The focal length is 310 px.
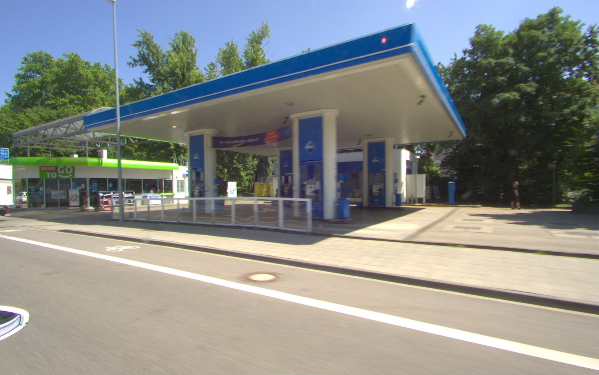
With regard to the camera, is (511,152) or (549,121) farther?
(511,152)

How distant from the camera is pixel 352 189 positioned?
92.7 ft

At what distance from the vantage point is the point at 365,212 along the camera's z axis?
1881cm

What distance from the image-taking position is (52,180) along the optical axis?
1165 inches

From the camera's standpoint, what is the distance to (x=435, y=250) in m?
7.13

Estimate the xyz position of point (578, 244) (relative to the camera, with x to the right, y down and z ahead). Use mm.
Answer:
(7408, 1298, 8143)

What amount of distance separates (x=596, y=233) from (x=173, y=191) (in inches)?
1238

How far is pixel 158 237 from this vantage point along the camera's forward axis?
9.90m

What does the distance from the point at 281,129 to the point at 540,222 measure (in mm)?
12209

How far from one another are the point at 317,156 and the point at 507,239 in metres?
7.56

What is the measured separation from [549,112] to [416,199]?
13358mm

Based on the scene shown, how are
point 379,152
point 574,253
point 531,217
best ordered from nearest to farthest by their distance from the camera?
point 574,253 < point 531,217 < point 379,152

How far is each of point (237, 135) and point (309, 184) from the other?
7.95 metres

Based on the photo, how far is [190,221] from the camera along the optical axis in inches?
570

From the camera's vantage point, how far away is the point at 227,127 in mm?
16904

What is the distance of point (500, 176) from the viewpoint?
2505 cm

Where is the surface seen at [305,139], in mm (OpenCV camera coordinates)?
(263, -2346, 13824)

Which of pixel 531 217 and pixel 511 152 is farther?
pixel 511 152

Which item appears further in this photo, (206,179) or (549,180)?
(549,180)

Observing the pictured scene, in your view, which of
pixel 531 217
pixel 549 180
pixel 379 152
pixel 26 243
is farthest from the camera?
pixel 549 180

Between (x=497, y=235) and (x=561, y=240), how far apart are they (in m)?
1.57

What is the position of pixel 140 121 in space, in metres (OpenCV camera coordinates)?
(-7.76, -3.38, 14.92)

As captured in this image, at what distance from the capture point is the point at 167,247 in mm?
8912
